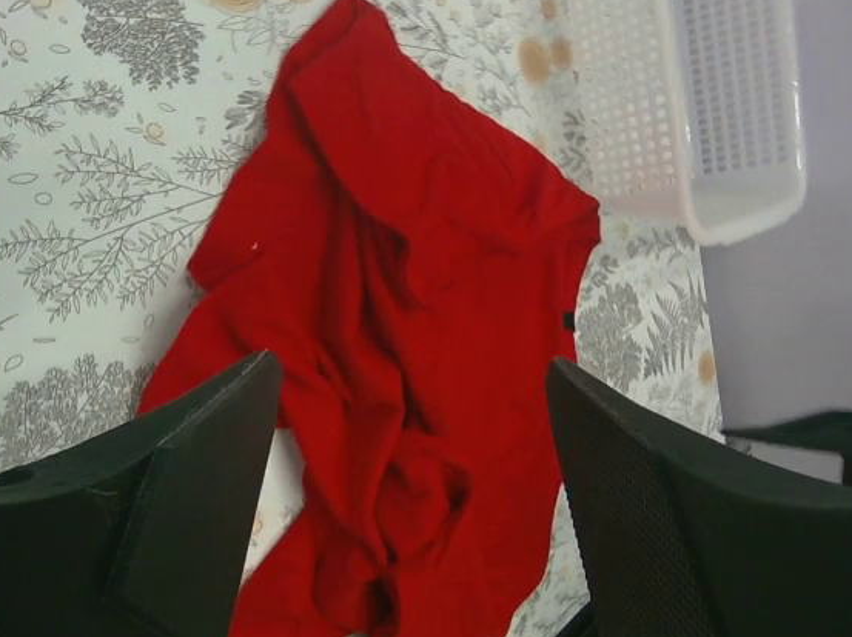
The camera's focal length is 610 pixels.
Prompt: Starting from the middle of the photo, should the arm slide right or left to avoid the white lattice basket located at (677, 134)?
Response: Left

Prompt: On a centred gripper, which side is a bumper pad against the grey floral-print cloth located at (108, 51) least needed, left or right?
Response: Right

